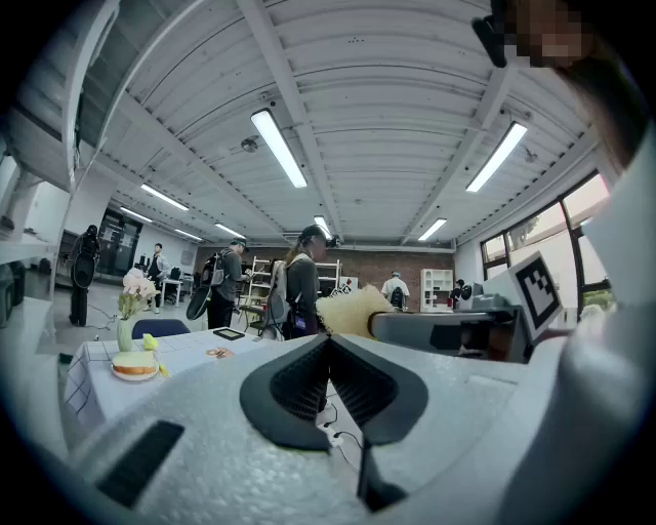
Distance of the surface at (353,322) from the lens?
The distance between the camera and the surface at (353,322) comes out to 0.13 metres.
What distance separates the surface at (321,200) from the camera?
Seen from the camera, the surface at (321,200) lies at a depth of 3.19 metres.
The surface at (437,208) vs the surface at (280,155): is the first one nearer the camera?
no
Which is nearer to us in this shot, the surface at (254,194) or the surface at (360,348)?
Between the surface at (254,194) and the surface at (360,348), the lens is nearest to the surface at (360,348).
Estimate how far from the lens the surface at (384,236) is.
Looking through the camera, the surface at (384,236) is about 4.68 metres away.
